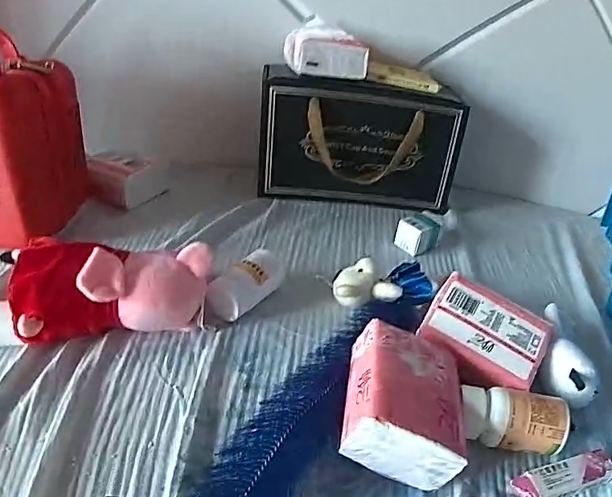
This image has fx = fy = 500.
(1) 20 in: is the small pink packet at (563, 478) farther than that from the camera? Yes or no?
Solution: no
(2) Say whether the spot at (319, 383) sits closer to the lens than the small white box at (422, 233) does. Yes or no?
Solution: yes
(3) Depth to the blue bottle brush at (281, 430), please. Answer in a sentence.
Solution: That's 13.5 in.
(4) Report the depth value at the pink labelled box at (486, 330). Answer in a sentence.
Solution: The pink labelled box at (486, 330) sits about 16.8 in away.
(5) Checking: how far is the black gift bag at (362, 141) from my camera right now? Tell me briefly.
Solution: Roughly 26.3 in.
